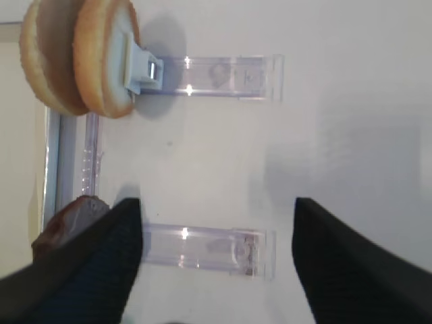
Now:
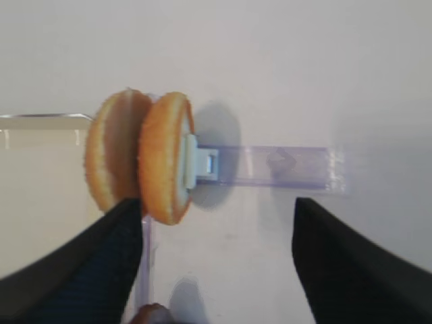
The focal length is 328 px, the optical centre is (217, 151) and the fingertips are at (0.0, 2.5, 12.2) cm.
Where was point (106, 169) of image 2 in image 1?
[38, 50]
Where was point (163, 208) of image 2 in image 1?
[93, 90]
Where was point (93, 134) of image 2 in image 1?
[28, 17]
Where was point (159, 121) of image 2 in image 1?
[92, 6]
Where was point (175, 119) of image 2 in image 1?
[107, 4]
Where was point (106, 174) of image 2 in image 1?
[39, 55]
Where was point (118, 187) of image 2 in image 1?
[52, 72]
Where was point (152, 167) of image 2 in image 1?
[83, 49]
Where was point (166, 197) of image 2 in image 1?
[96, 78]
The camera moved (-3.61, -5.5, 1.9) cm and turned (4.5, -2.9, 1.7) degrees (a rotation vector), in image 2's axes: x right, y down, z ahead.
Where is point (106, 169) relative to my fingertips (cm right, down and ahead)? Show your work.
In image 1: (38, 50)
Lens distortion: small
Without the rotation = (38, 50) rotated by (-4.5, 2.9, -1.7) degrees = (60, 85)
Shift in y = 85 - 169 = -84 px
Pixels from centre = 85 - 151 = -66 px
Depth = (focal length · move down - pixels from centre · move ahead) / shift = (328 · (-5.5) - (-66) · 1.9) / (-84) = (-1804 - (-125.4)) / (-84) = -1678.6 / (-84) = 20.0 cm
Right of the camera = (x - centre x) · depth / focal length = (106 - 217) · 20.0 / 328 = -6.8 cm
Down from the camera = (y - centre y) · depth / focal length = (169 - 151) · 20.0 / 328 = 1.1 cm
Offset = (right, down, depth) - fingertips = (-6.8, 1.1, 20.0) - (0.0, 2.5, 12.2) = (-6.8, -1.4, 7.8) cm
Is that point where the fingertips would close? no
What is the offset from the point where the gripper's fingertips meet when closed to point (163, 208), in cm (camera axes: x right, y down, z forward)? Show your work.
In image 1: (93, 90)
Lens distortion: small
Without the rotation = (93, 90) rotated by (-4.5, 2.9, -1.7) degrees = (112, 120)
Shift in y = 120 - 208 = -88 px
Pixels from centre = 120 - 151 = -31 px
Depth = (focal length · move down - pixels from centre · move ahead) / shift = (328 · (-5.5) - (-31) · 1.9) / (-88) = (-1804 - (-58.9)) / (-88) = -1745.1 / (-88) = 19.8 cm
Right of the camera = (x - centre x) · depth / focal length = (163 - 217) · 19.8 / 328 = -3.3 cm
Down from the camera = (y - centre y) · depth / focal length = (208 - 151) · 19.8 / 328 = 3.4 cm
Offset = (right, down, depth) - fingertips = (-3.3, 3.4, 19.8) - (0.0, 2.5, 12.2) = (-3.3, 0.9, 7.6) cm
Is that point where the fingertips would close? no
